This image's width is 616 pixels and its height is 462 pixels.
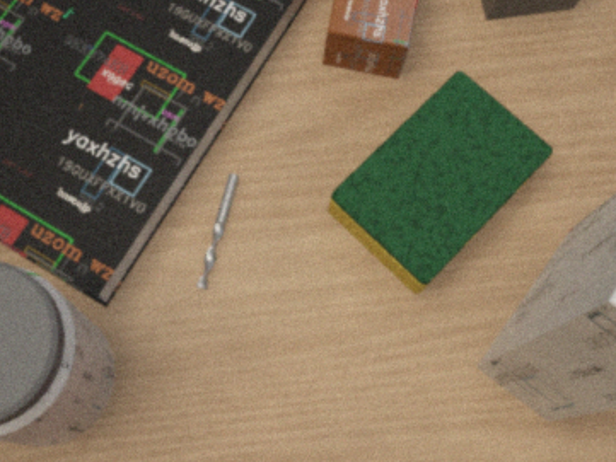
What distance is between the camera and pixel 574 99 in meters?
0.470

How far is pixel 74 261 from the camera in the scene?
405mm

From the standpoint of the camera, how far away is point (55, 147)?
41.9 cm

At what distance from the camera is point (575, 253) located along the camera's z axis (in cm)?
38.4

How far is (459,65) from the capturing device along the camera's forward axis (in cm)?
47.2
